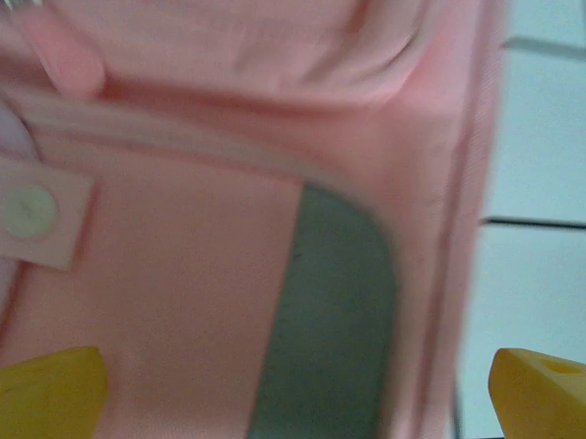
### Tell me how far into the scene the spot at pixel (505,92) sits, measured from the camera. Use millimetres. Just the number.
205

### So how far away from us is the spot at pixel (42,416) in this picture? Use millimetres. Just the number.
71

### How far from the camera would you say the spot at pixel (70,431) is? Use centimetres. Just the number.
7.9

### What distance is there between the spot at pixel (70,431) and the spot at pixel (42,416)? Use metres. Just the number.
0.012

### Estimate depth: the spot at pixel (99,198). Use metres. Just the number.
0.103

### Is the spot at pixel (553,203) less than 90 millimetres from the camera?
No.

